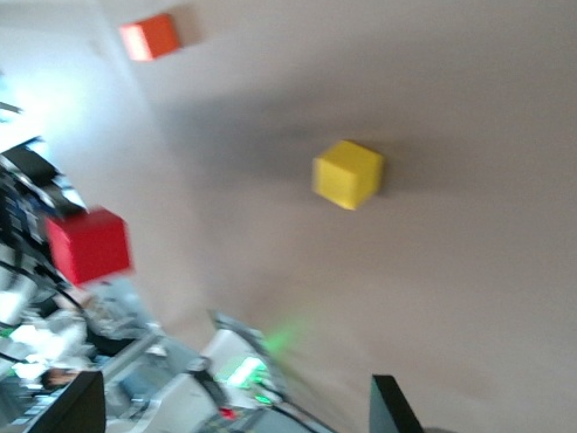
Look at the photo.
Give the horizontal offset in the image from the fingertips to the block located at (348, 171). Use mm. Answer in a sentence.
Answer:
The sideways correction needed to align the end effector with the block located at (348, 171) is 91 millimetres right.
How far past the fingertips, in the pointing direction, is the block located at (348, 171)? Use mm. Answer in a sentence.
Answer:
Projected onto the approach axis, the distance from the fingertips to the block located at (348, 171) comes to 308 millimetres.
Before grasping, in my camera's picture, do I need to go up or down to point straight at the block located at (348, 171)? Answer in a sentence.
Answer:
To be aimed dead at the block located at (348, 171), I should move in my camera view up.
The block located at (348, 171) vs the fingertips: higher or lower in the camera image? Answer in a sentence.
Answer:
In the camera image, the block located at (348, 171) appears higher than the fingertips.
